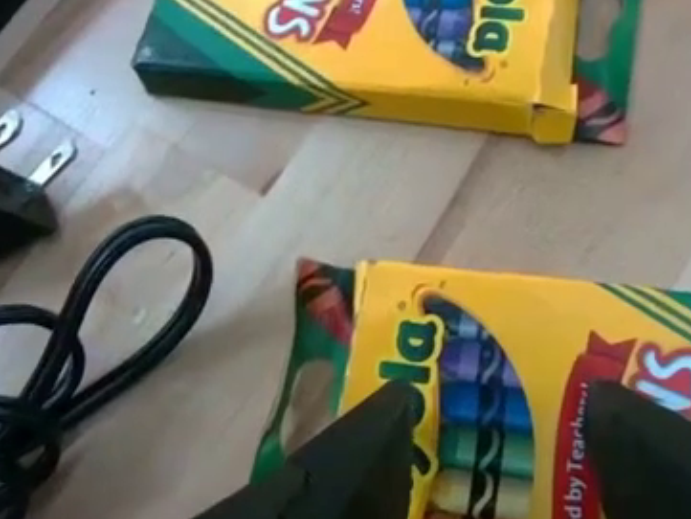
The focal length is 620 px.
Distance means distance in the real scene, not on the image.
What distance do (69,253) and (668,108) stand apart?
140 mm

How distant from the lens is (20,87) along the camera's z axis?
17.8 cm

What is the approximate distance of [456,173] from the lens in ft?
0.443

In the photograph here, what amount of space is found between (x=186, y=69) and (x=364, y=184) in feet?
0.166

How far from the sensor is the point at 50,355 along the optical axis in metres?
0.132

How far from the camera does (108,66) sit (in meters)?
0.172

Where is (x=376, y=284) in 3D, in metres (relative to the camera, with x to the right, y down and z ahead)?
(0.006, 0.005, 0.122)

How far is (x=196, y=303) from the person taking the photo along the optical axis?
0.134 metres

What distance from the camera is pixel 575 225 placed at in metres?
0.123

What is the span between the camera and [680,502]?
66 mm

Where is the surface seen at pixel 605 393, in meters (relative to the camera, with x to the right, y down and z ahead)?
(0.042, 0.022, 0.094)

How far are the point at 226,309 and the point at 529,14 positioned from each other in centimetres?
9.1

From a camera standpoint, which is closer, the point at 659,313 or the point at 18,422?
the point at 659,313

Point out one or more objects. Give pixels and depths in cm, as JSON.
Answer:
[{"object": "crayon box", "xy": [670, 372], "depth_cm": 10.0}]

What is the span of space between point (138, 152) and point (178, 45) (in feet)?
0.089

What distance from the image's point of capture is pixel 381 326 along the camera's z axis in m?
0.118

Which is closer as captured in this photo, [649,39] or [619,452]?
[619,452]

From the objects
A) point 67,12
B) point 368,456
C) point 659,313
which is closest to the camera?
point 368,456
